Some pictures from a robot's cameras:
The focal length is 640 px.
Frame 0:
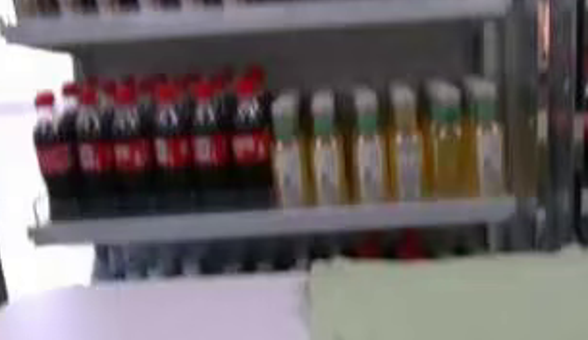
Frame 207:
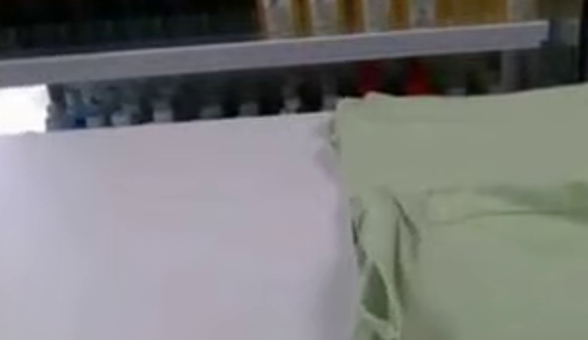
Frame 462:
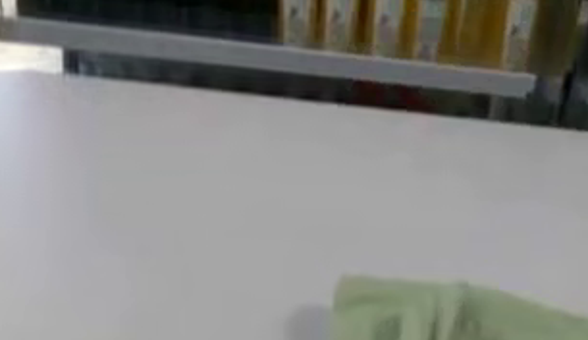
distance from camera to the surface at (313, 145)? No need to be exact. 46 cm
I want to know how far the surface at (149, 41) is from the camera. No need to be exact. 107 cm
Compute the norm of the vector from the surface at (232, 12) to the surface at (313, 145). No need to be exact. 67 cm
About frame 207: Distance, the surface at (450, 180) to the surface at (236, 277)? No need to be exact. 13 cm
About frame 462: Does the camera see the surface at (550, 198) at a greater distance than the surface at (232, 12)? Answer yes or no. no
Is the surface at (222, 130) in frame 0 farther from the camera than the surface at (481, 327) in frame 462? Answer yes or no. yes
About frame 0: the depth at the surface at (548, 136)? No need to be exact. 102 cm
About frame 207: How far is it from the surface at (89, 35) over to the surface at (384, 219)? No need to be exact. 82 cm
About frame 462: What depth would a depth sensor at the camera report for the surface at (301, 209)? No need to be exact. 37 cm
